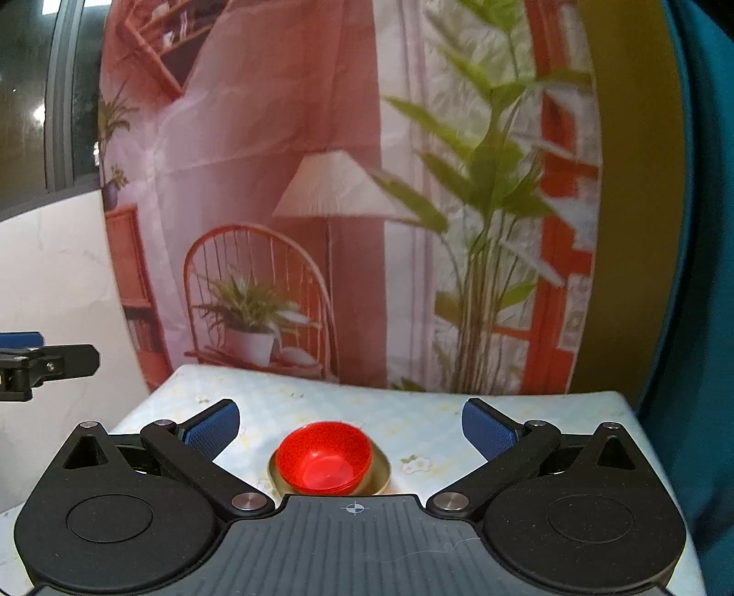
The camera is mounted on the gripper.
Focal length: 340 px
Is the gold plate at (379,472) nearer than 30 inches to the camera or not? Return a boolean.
true
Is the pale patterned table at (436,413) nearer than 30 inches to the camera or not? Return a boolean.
true
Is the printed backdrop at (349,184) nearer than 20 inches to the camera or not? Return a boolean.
false
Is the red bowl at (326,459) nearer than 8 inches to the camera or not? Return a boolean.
false
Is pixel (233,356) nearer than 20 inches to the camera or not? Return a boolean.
false
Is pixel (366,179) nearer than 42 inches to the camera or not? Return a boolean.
true
